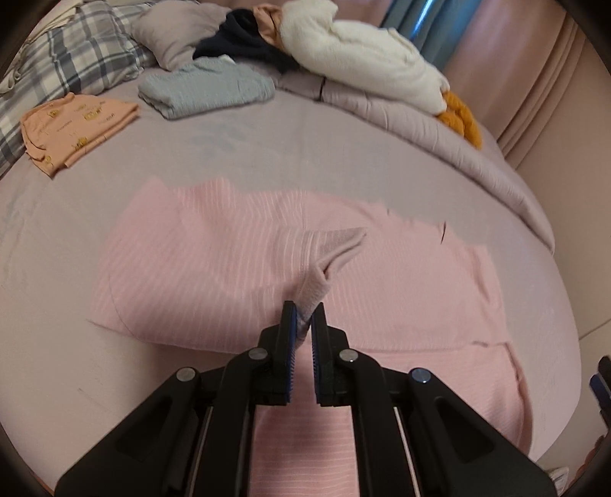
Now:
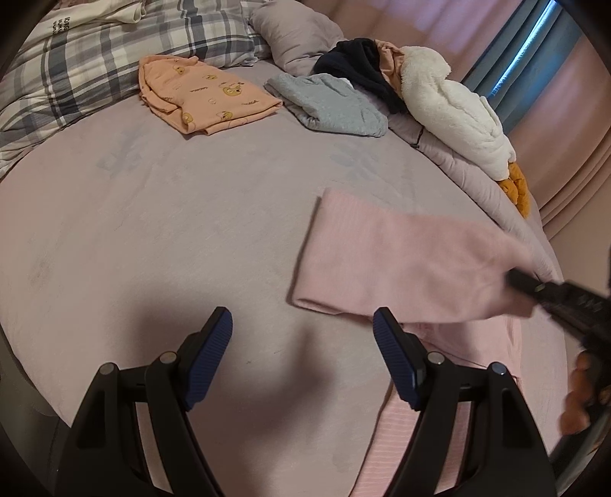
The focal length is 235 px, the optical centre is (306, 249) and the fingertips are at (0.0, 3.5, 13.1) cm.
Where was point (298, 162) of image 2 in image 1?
[142, 162]
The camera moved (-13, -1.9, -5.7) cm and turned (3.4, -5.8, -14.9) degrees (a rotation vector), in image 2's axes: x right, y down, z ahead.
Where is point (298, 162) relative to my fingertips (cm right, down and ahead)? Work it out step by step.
In image 1: (142, 162)
Lens distortion: too large to triangulate
Depth ≈ 29.8 cm
Right of the camera ≈ -1.0 cm
Down from the camera ≈ -11.6 cm
From the fingertips = (right, down, depth) - fingertips = (-1.0, -11.6, 29.8) - (0.0, 3.5, 13.1) = (-1.0, -15.1, 16.7) cm
Would the fingertips close on that exact spot? no
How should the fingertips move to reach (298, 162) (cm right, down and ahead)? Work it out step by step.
In image 1: (142, 162)
Lens distortion: too large to triangulate
Depth ≈ 29.8 cm
Right of the camera ≈ -1.1 cm
Down from the camera ≈ -11.6 cm
From the fingertips = (right, down, depth) - fingertips = (-1.1, -11.6, 29.8) - (0.0, 3.5, 13.1) = (-1.1, -15.1, 16.7) cm
Would the fingertips close on that exact spot? no
